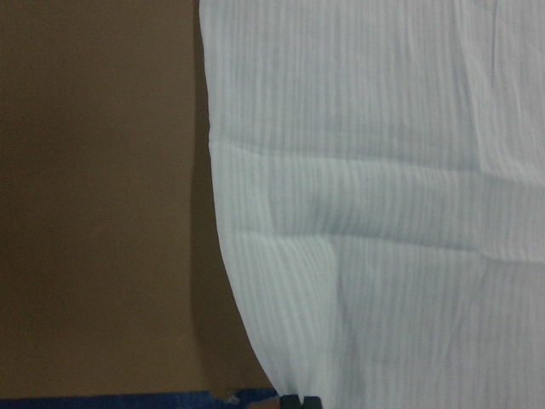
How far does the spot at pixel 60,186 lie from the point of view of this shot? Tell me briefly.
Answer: About 18.1 cm from the camera.
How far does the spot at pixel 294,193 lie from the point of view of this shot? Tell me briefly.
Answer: About 19.4 cm from the camera.
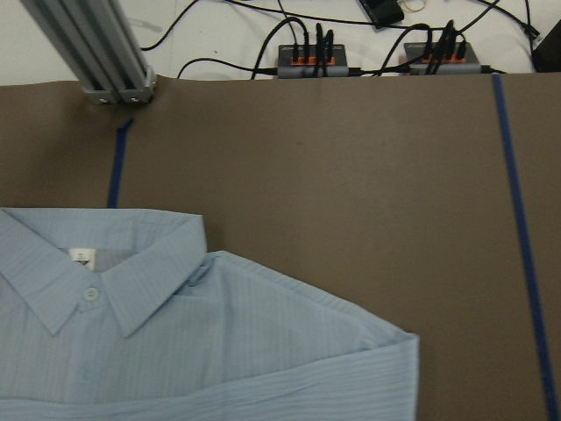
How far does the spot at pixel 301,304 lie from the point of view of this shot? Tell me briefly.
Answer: About 40.1 cm from the camera.
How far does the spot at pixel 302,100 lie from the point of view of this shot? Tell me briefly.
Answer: About 46.1 cm from the camera.
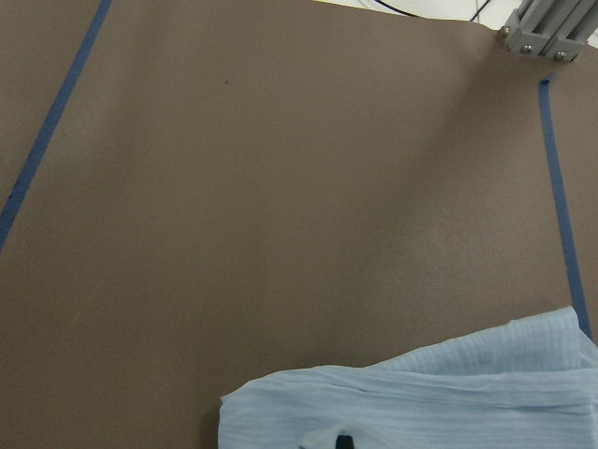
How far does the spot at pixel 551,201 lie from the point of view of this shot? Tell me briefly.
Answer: About 34.2 cm from the camera.
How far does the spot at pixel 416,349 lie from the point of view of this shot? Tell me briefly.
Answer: About 28.1 cm from the camera.
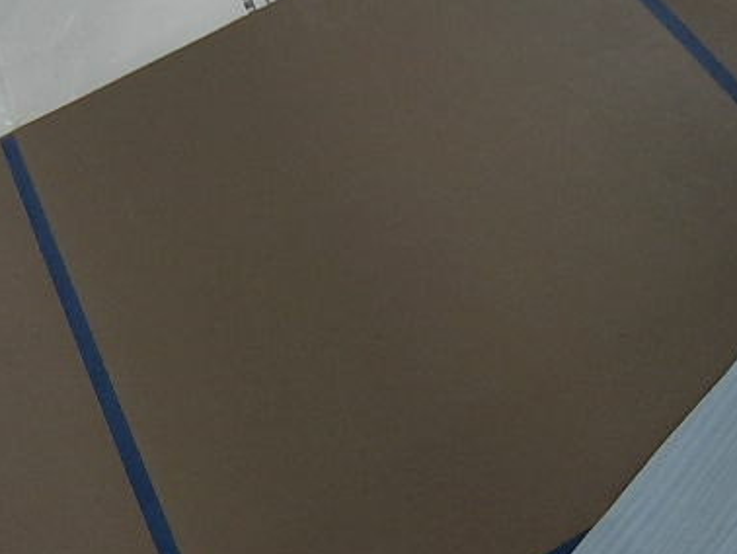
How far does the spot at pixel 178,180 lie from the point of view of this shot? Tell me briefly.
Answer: About 55.6 cm from the camera.
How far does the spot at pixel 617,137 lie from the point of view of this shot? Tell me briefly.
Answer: About 52.5 cm from the camera.
